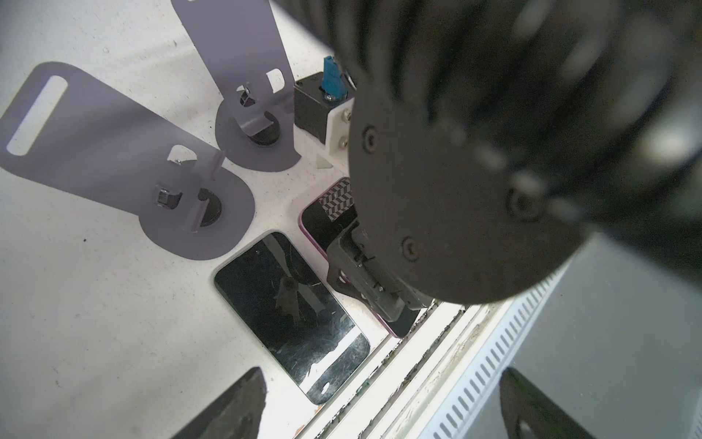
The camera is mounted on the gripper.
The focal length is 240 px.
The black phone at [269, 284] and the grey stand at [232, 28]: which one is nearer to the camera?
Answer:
The grey stand
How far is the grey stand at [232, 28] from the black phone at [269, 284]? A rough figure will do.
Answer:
Approximately 7 inches
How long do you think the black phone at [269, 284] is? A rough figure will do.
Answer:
Approximately 6 inches
